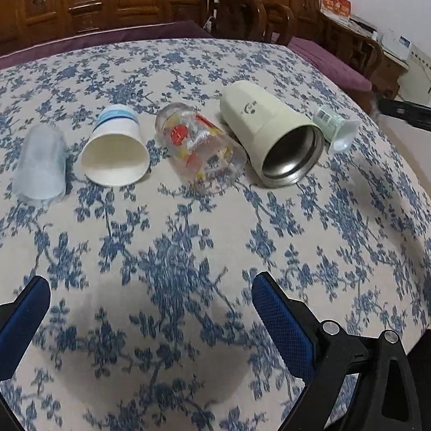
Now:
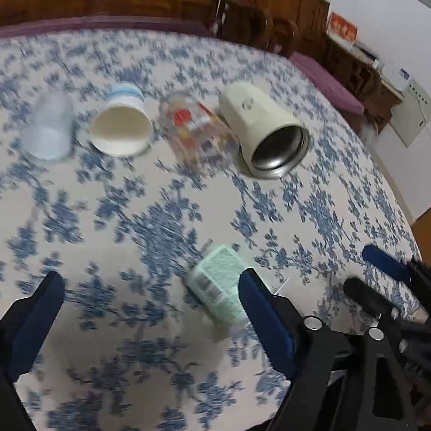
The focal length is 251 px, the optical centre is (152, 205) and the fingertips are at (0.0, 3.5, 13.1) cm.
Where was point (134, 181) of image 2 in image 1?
[136, 212]
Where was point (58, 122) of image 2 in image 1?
[48, 159]
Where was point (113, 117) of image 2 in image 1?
[104, 146]
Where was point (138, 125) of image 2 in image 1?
[132, 150]
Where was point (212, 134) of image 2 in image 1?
[215, 147]
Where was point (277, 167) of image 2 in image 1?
[292, 172]
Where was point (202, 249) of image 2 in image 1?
[217, 280]
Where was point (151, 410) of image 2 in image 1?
out of view
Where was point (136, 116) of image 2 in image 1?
[127, 142]
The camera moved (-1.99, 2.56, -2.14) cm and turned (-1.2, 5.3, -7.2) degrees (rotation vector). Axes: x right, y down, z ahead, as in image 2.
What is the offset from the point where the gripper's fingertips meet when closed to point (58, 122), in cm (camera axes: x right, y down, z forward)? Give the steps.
In image 1: (48, 159)
Lens distortion: large, but it has little effect on this depth
With the camera's turn undone = (48, 159) rotated by (1.2, -5.3, 7.2) degrees = (27, 137)
Disparity in x = 27 - 58 = -31 px
Pixels from centre = 27 - 152 = -125 px
Depth = (focal length * move right - pixels from centre * move ahead) / disparity = (251 * (-1.99) - (-125) * (-2.14)) / (-31) = (-499.49 - 267.5) / (-31) = -766.99 / (-31) = 24.7 cm
Right of the camera ≈ -10.1 cm
Down from the camera ≈ -9.0 cm
Offset = (right, down, depth) - fingertips = (-10.1, -9.0, 24.7) - (0.0, 3.5, 13.1) = (-10.1, -12.5, 11.6) cm
Would closing now pinch that exact spot? no
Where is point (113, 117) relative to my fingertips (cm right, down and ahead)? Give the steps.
In image 1: (104, 146)
Lens distortion: too large to triangulate
Depth ≈ 25.8 cm
Right of the camera ≈ -4.2 cm
Down from the camera ≈ -9.5 cm
Offset = (right, down, depth) - fingertips = (-4.2, -9.5, 25.8) - (0.0, 3.5, 13.1) = (-4.2, -13.0, 12.7) cm
Would closing now pinch that exact spot? no
